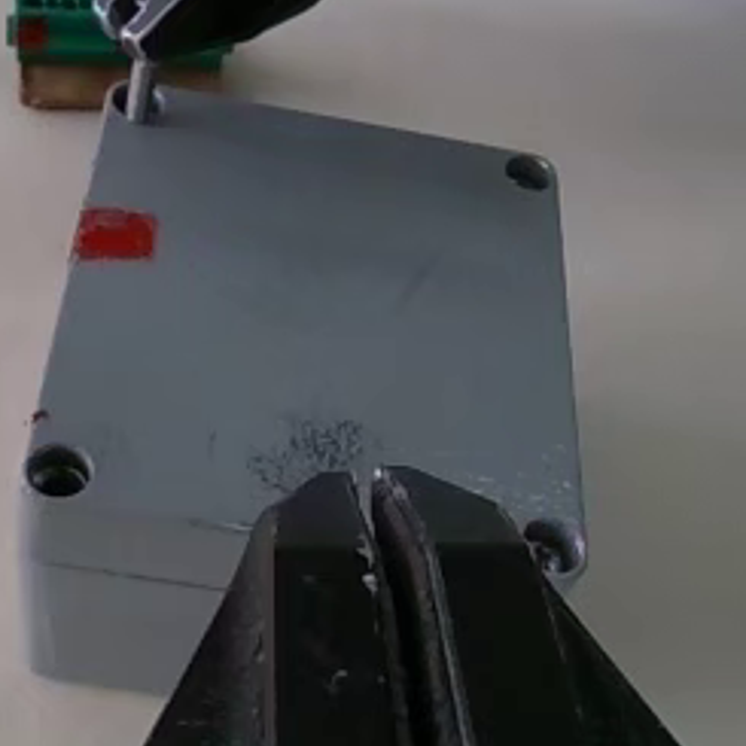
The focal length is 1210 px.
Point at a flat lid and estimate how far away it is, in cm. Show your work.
Position in the image: (312, 299)
Opposite edges: (56, 337), (567, 337)
Apparent size = 567 - 56 = 511 px
Real size ~ 7.0 cm
Depth = focal length * real size / apparent size = 1210 * 7.0 / 511 = 16.6 cm
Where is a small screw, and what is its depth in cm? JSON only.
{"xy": [144, 98], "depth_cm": 17.6}
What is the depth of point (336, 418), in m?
0.156
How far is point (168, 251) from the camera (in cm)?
16.8
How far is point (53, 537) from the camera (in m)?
0.152
